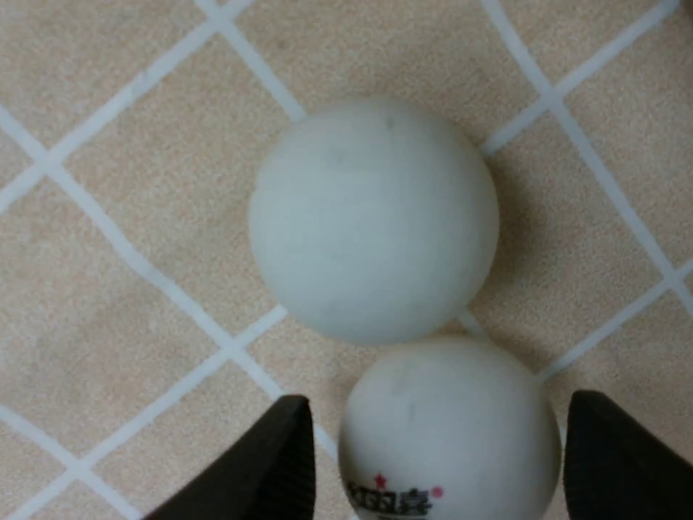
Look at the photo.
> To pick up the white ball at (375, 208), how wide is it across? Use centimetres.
About 3.8 cm
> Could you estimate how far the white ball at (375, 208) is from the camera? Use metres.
About 0.092 m
